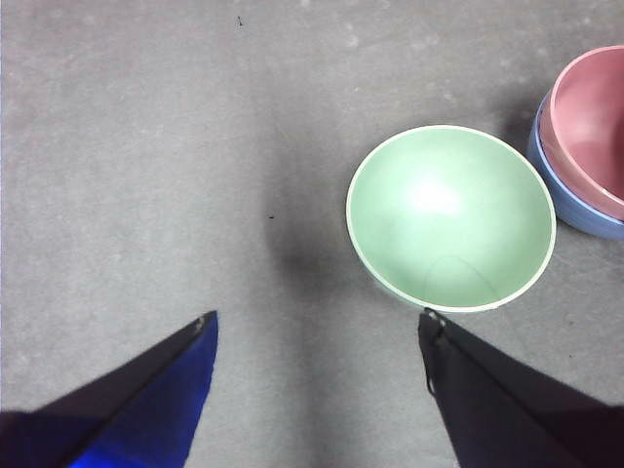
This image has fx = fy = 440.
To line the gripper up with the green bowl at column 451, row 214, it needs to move 118 millimeters to the right.
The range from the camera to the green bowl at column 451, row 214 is 395 millimeters.
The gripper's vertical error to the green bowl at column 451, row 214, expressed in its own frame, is 49 millimeters down.
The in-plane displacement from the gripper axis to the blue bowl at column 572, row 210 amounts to 196 millimeters to the right and 31 millimeters down.
